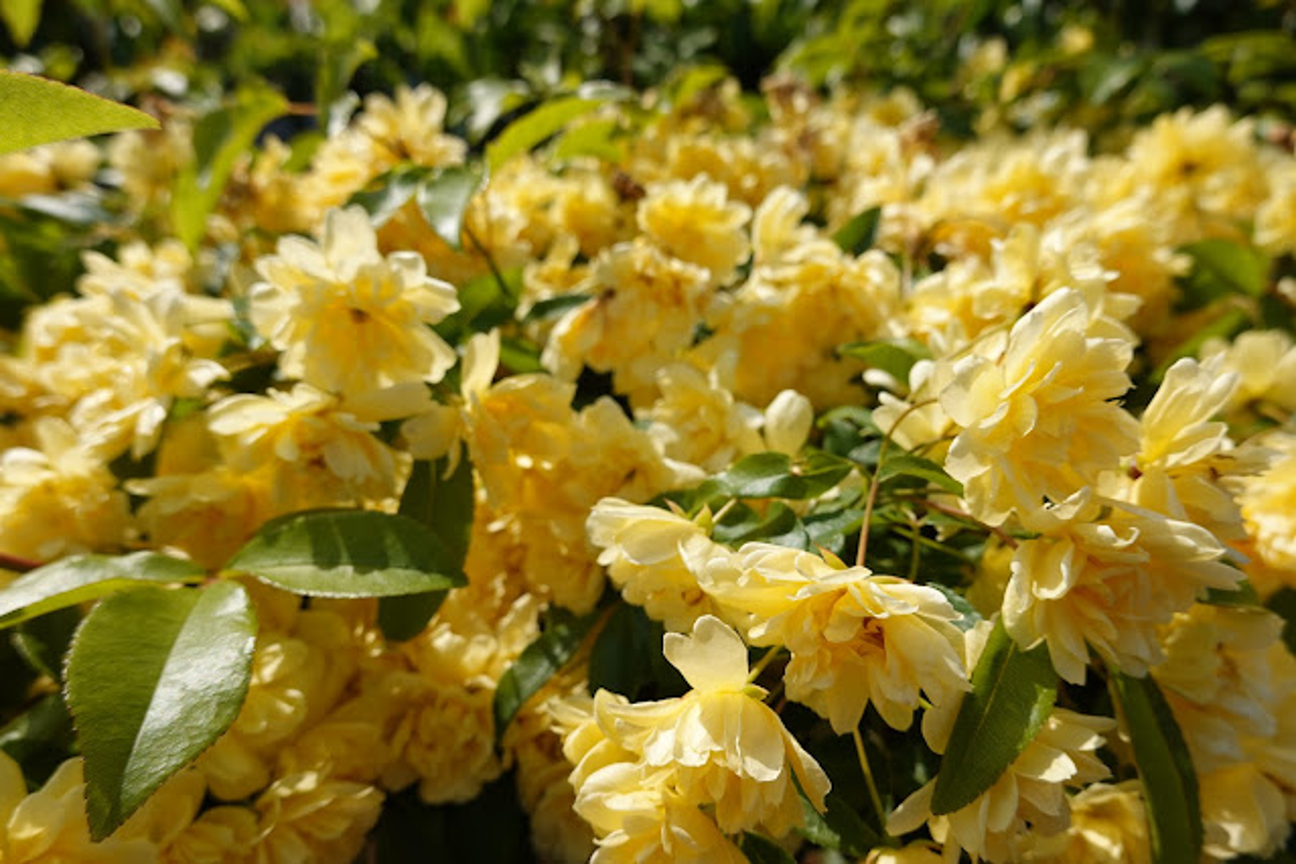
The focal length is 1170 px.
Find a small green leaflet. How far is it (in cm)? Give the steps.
Position in the image: (155, 688)
Edges: (90, 832), (216, 583)
Size in pixels = sqrt((216 - 90)^2 + (832 - 583)^2) = 279 px
Real size: about 3.1 cm
Distance from the camera = focal length * real size / size in pixels = 1170 * 3.1 / 279 = 13.0 cm
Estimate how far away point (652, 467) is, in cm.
15.5
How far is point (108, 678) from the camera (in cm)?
12.9
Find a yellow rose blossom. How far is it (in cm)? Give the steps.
Position in the image: (844, 633)
Edges: (708, 566), (966, 688)
Size in pixels = sqrt((966 - 708)^2 + (688 - 566)^2) = 285 px
Real size: about 2.9 cm
Distance from the camera = focal length * real size / size in pixels = 1170 * 2.9 / 285 = 11.9 cm
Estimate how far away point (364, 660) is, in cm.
16.5
